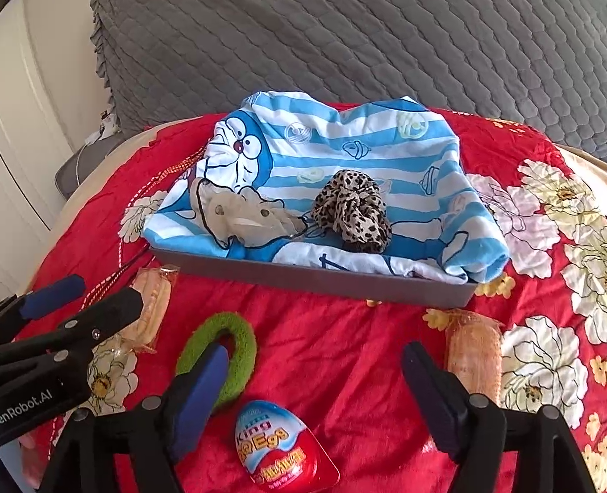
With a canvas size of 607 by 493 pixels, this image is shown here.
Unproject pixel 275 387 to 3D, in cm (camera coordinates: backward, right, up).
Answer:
(-17.4, -2.1, -9.8)

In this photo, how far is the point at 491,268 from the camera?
0.514ft

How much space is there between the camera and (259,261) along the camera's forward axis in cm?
20.8

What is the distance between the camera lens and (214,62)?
0.482 metres

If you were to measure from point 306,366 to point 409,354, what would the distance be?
0.339ft

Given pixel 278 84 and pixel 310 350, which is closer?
pixel 310 350

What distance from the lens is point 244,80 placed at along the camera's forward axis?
1.672ft

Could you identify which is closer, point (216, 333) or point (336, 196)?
point (216, 333)

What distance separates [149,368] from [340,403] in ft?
0.546

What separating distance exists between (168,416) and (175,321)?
7.22 inches

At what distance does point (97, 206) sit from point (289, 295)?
363 mm

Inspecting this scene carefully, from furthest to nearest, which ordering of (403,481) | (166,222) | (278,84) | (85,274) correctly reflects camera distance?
(278,84), (85,274), (166,222), (403,481)

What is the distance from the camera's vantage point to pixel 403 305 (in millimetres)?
198

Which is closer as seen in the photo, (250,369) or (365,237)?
(250,369)

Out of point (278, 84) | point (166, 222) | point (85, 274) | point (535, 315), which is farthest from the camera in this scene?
point (278, 84)

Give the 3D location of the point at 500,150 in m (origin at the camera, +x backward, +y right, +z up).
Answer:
(-0.308, 0.284, 0.150)

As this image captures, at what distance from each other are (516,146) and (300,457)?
46.8 cm

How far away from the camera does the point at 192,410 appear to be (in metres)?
0.072

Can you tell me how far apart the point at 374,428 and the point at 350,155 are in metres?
0.287

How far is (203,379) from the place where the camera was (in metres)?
0.084

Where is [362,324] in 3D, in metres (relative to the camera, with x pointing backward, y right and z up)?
(-0.194, 0.044, -0.057)

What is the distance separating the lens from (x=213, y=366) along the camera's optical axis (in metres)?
0.095

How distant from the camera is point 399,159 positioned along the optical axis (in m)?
0.301
